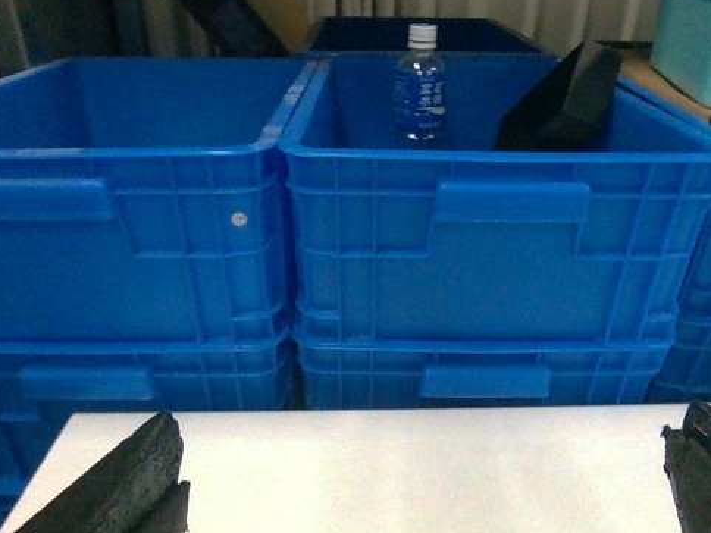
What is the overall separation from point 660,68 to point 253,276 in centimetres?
52.1

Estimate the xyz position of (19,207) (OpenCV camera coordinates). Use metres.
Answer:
(-0.222, -0.038, 0.402)

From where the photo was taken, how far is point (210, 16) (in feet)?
3.907

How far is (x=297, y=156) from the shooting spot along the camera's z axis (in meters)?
0.398

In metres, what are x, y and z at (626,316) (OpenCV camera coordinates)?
(0.213, 0.039, 0.456)

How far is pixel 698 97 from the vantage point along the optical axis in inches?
20.95

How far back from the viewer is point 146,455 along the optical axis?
0.086 metres

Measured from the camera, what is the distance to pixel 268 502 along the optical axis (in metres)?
0.395

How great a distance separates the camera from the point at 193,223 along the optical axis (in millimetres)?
418

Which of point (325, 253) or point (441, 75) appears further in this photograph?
point (441, 75)

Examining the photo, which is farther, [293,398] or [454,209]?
[293,398]

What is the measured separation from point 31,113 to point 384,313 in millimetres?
470

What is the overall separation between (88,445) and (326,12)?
1.667 metres

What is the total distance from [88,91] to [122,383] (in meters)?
0.461

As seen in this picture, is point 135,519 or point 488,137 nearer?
point 135,519

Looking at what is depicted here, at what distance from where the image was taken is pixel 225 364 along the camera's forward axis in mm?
475

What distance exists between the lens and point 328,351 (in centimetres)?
47.4

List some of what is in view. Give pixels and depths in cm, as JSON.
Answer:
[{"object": "worktop", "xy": [425, 523], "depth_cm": 37.8}]
